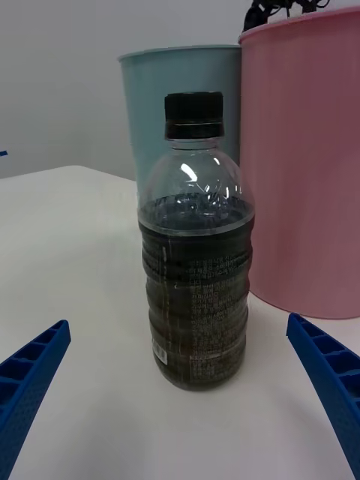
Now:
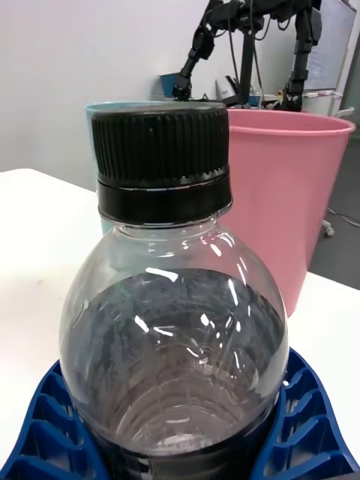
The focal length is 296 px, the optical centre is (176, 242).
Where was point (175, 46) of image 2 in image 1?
hidden
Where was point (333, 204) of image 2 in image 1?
out of view
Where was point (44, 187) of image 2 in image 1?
[88, 179]
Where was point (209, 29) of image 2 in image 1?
[262, 9]
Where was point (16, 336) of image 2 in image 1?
[33, 314]
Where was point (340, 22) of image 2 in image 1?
out of view
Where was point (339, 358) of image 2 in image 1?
out of view
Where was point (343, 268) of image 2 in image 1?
out of view
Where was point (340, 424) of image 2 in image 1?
out of view
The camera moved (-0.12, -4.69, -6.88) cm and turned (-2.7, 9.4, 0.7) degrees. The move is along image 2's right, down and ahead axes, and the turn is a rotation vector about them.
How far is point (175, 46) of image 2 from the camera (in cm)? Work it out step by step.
In image 1: hidden, so can't triangulate
Depth by eye ≈ 185.9 cm
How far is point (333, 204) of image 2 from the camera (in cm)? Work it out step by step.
In image 1: out of view, so can't triangulate
Depth by eye ≈ 288.4 cm
